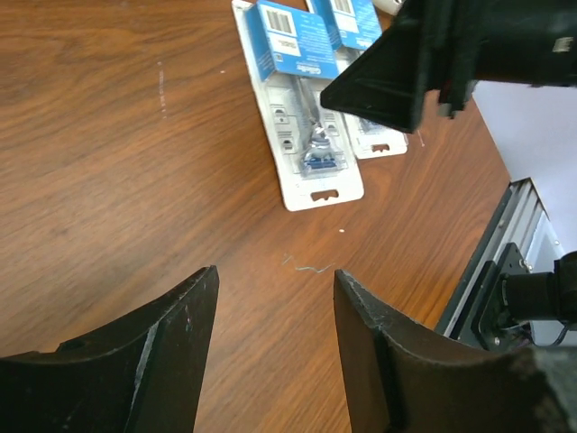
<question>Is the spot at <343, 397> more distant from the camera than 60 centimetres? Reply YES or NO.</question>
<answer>NO</answer>
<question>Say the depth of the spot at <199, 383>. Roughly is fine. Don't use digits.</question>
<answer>twelve centimetres</answer>
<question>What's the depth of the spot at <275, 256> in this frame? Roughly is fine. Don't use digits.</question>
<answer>twenty-eight centimetres</answer>
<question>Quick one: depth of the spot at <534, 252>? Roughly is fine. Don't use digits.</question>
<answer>sixty-one centimetres</answer>
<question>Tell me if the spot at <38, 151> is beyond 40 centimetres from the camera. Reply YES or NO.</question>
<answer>NO</answer>
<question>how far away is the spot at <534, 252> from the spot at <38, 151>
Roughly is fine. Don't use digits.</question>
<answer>seventy-one centimetres</answer>
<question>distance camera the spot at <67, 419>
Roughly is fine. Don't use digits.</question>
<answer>five centimetres</answer>
